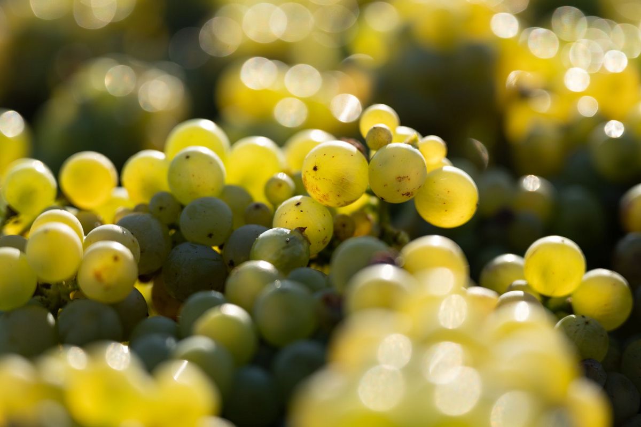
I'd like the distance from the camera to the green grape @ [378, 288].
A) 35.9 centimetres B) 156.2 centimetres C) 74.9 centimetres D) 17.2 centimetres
D

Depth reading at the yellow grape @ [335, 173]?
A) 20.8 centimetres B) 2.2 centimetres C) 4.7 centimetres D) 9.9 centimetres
A

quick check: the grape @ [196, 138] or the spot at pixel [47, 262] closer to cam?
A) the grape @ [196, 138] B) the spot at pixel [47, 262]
B

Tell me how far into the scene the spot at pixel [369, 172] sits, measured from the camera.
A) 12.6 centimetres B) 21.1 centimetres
B

